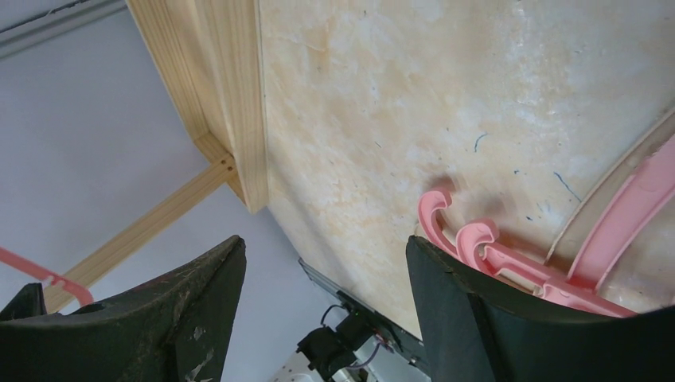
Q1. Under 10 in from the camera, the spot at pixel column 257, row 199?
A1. No.

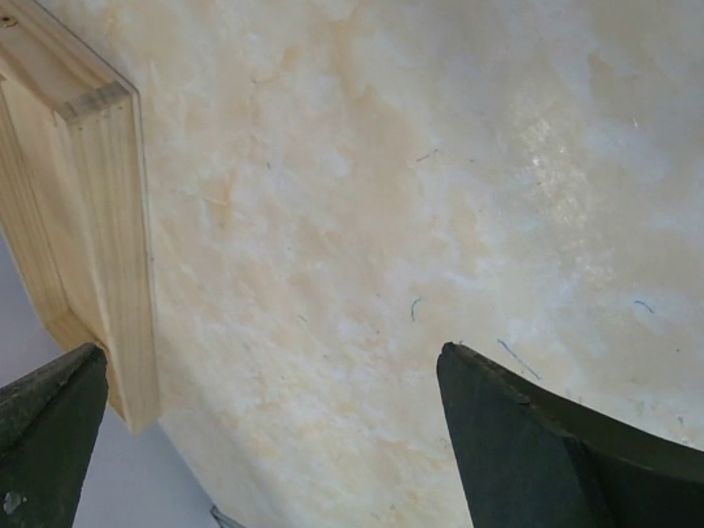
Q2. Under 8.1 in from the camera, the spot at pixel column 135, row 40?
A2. No.

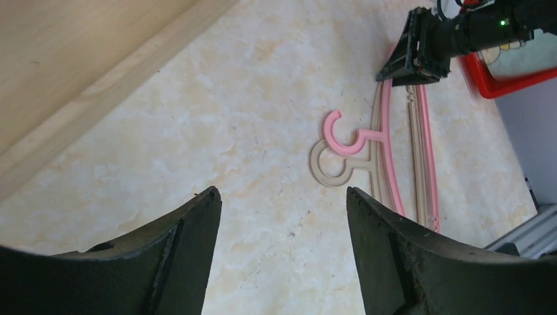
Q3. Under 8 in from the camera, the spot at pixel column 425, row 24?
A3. No.

